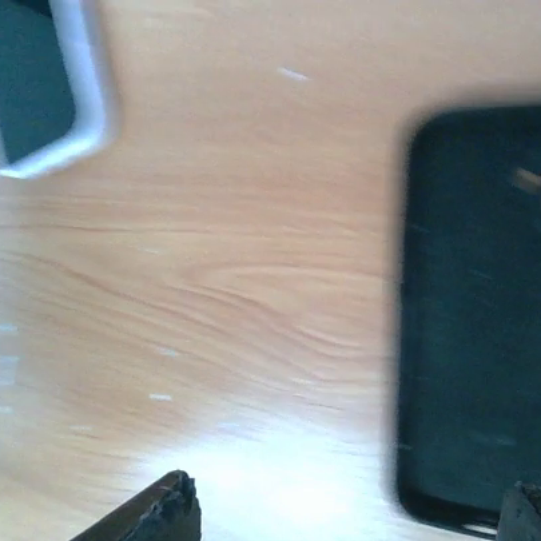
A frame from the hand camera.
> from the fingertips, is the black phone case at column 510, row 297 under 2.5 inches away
Nope
